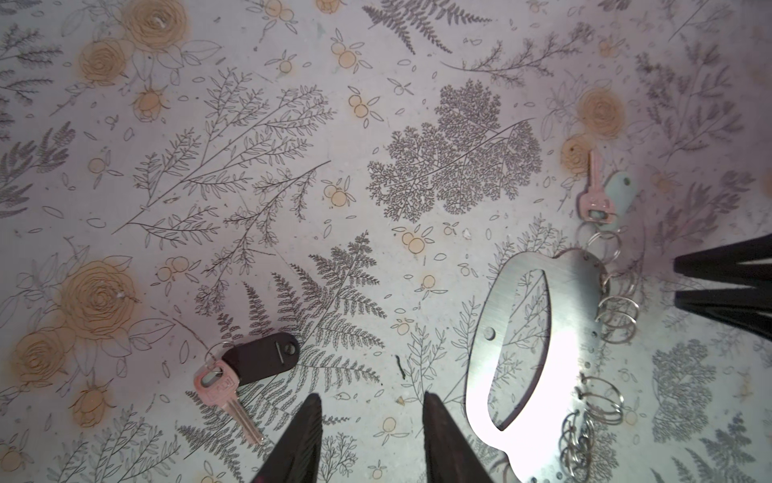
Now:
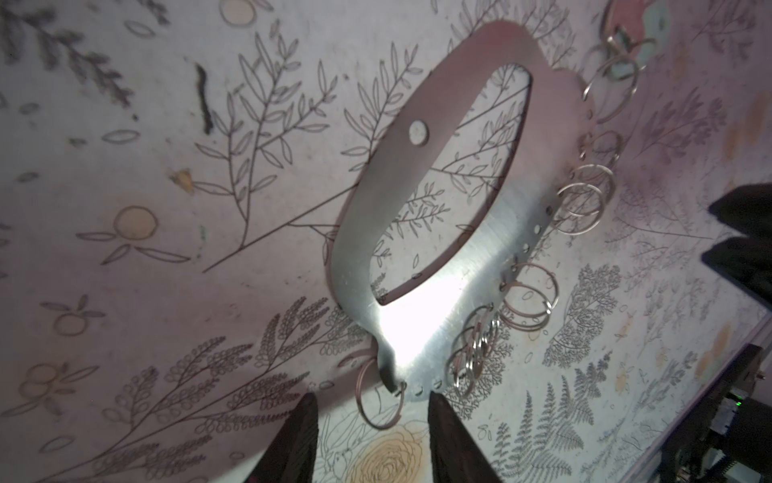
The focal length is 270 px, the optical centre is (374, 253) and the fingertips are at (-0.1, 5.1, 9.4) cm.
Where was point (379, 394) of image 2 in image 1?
out of view
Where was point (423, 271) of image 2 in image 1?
[520, 402]
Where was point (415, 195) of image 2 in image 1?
[498, 363]
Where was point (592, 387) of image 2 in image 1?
[736, 453]
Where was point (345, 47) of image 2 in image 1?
[443, 317]
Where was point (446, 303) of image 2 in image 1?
[542, 419]
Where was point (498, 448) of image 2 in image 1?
out of view
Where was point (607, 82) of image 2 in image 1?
[601, 240]
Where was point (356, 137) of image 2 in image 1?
[460, 350]
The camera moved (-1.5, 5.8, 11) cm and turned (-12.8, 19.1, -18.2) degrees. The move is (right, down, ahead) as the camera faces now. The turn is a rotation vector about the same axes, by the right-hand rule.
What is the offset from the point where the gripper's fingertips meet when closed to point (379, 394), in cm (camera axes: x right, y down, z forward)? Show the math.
Match in image 1: out of view, so can't triangulate
Depth: about 11.0 cm
Right of the camera: about 0.2 cm
Down from the camera: about 5.3 cm
From the fingertips = (right, down, depth) - fingertips = (0.2, 5.3, 11.0) - (-0.1, 5.1, 9.4) = (0.3, 0.2, 1.6) cm
Would closing now pinch that exact spot? maybe
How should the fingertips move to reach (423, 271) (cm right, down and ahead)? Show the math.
Match in image 1: (520, 402)
Lens distortion: small, but non-square pixels can throw off triangulation
Depth: about 10.8 cm
Right of the camera = (x - centre x) * depth / focal length = (423 - 374) * 10.8 / 270 = 2.0 cm
Down from the camera = (y - centre y) * depth / focal length = (271 - 253) * 10.8 / 270 = 0.7 cm
From the fingertips = (right, down, depth) - fingertips = (2.0, 0.7, 10.8) - (-0.1, 5.1, 9.4) = (2.1, -4.4, 1.4) cm
Would closing now pinch that exact spot? no
